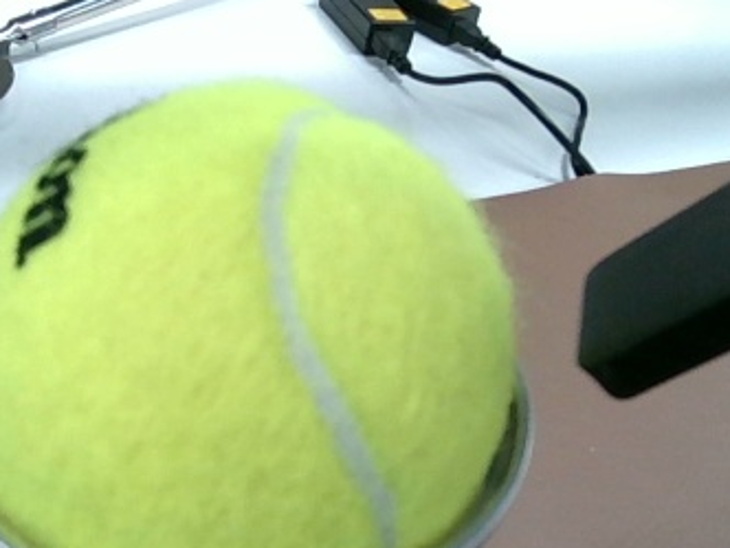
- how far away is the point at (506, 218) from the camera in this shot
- 55.3 cm
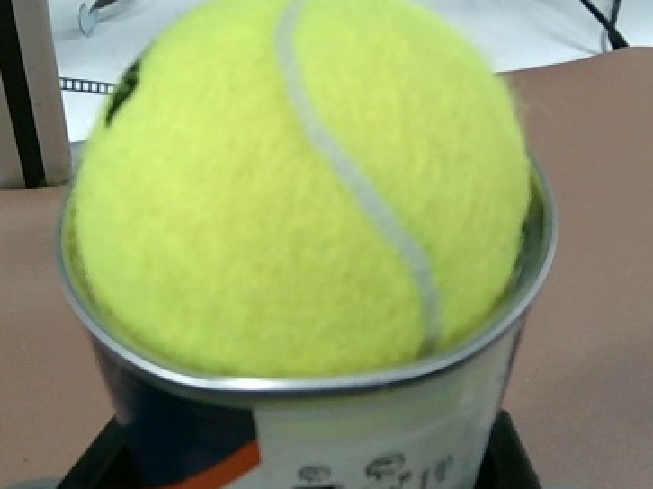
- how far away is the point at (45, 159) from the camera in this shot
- 36.1 cm
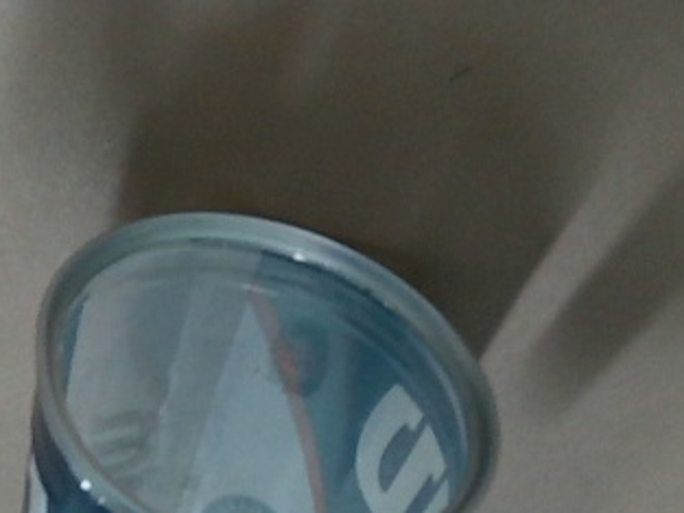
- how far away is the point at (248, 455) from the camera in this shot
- 17.4 cm
